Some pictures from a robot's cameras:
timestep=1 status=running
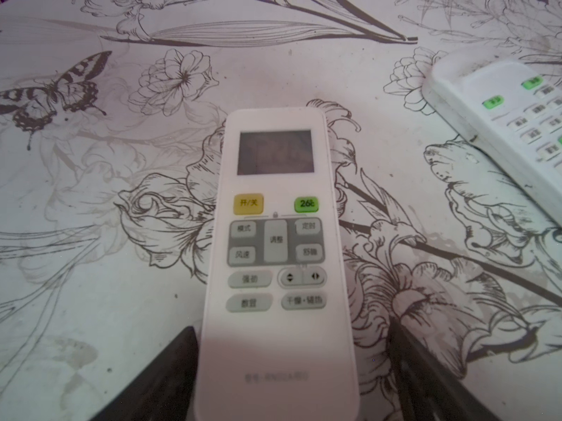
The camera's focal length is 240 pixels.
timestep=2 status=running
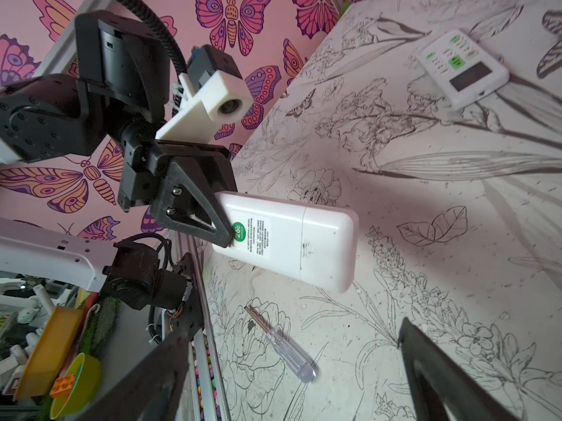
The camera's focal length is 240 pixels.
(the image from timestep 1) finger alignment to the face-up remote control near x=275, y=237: 6 millimetres left, then 32 millimetres up
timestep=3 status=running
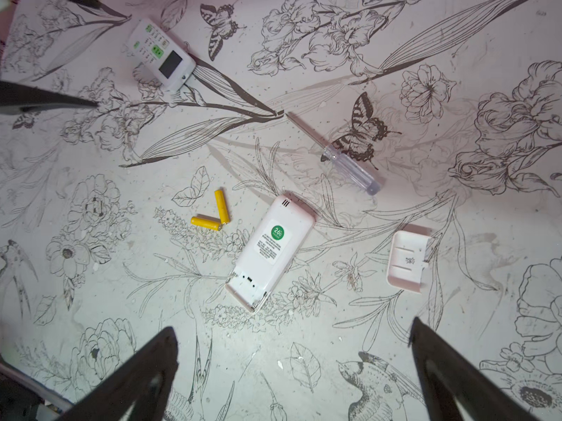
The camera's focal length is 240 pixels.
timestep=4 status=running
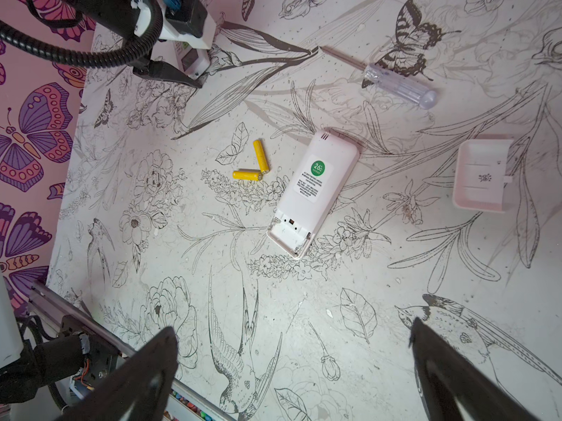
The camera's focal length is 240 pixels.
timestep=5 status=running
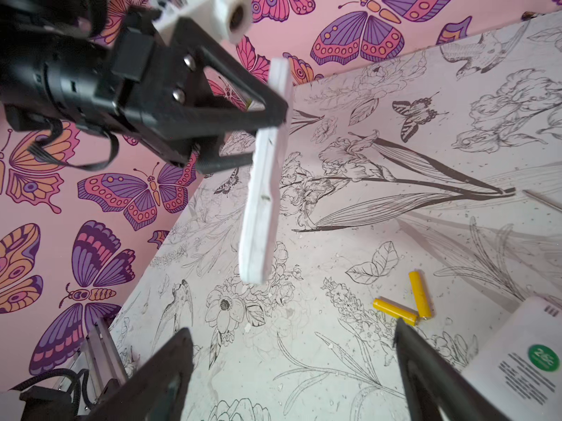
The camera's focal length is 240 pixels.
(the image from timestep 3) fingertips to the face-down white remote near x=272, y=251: 179 millimetres
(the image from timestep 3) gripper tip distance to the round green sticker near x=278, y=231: 180 millimetres
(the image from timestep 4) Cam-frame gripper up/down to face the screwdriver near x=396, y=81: up
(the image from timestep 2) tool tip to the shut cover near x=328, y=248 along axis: 66 millimetres
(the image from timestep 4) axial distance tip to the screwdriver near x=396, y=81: 191 millimetres
